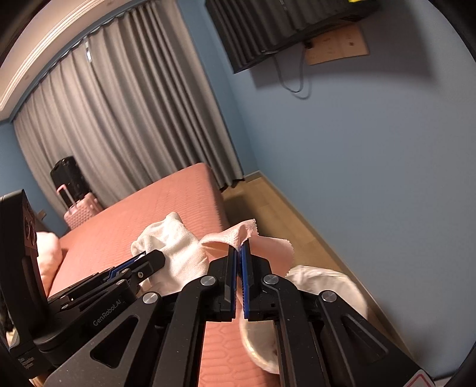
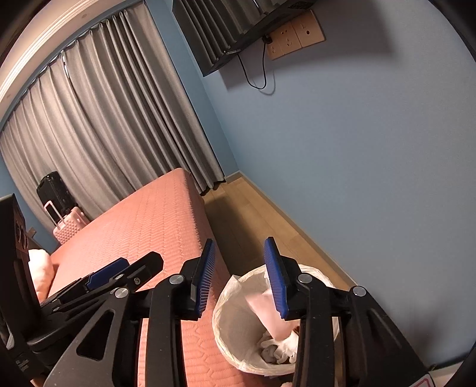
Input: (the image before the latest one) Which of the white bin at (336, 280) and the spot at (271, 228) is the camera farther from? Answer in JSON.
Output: {"answer": "spot at (271, 228)"}
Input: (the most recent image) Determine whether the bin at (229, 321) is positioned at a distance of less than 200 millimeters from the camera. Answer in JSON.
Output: {"answer": false}
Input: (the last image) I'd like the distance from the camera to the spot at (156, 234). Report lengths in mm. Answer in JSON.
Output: {"answer_mm": 677}
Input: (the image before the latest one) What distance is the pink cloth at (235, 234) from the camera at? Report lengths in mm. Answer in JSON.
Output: {"answer_mm": 127}
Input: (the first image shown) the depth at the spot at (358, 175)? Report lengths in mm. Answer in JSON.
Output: {"answer_mm": 495}
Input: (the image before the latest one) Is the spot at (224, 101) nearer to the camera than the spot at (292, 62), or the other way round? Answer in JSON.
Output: {"answer": "spot at (292, 62)"}
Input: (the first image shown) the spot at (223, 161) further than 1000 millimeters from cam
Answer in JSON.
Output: {"answer": true}
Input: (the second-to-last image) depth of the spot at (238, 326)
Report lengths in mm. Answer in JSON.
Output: {"answer_mm": 324}
